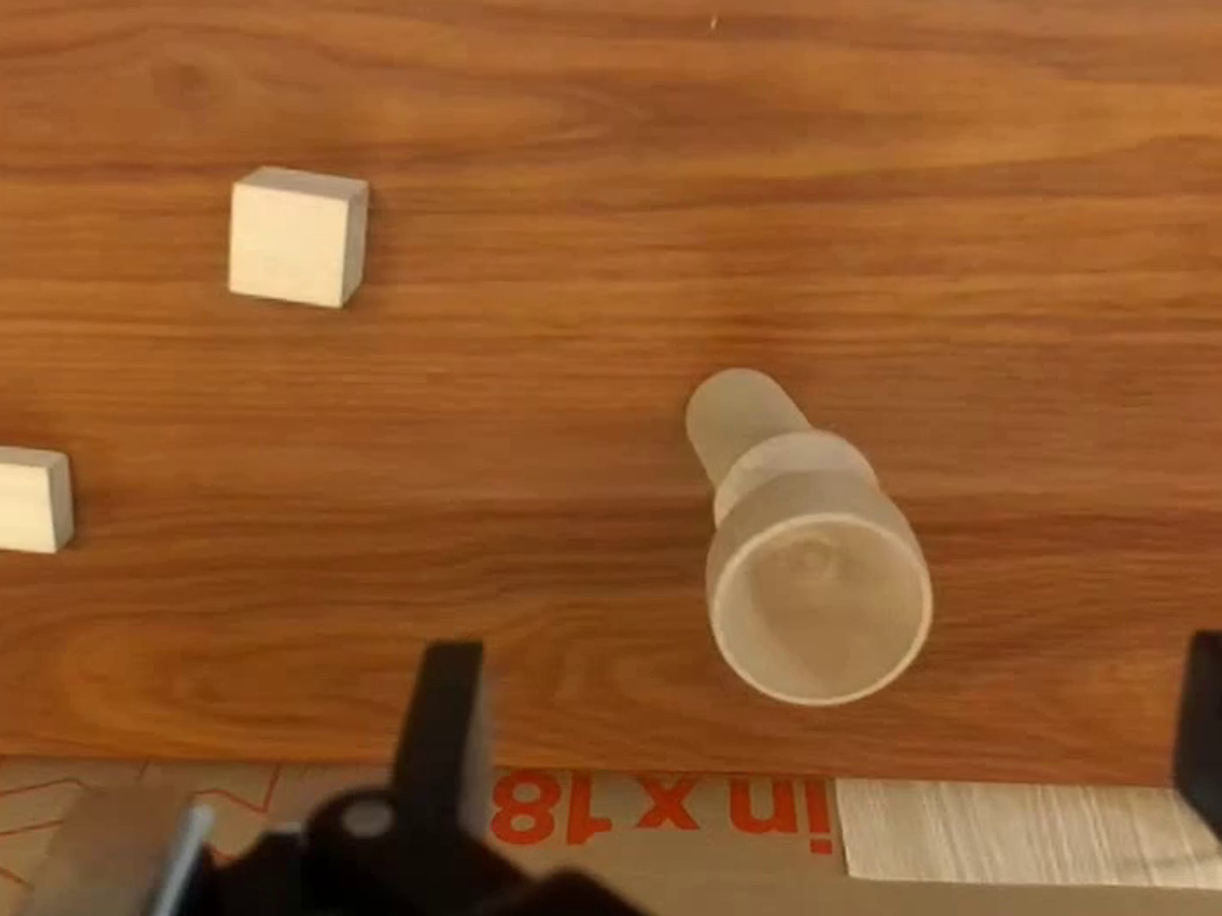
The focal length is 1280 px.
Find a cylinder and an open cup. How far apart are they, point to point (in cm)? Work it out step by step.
Cylinder: pixel (740, 413), depth ~ 35.0 cm
Open cup: pixel (819, 610), depth ~ 28.6 cm
Difference across the image ~ 5.2 cm
Depth difference = 35.0 - 28.6 = 6.4 cm
Distance = sqrt(difference across the image**2 + depth difference**2) = sqrt(5.2**2 + 6.4**2) = 8.2 cm
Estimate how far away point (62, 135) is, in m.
0.358
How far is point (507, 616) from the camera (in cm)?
41.8
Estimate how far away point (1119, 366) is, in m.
0.372
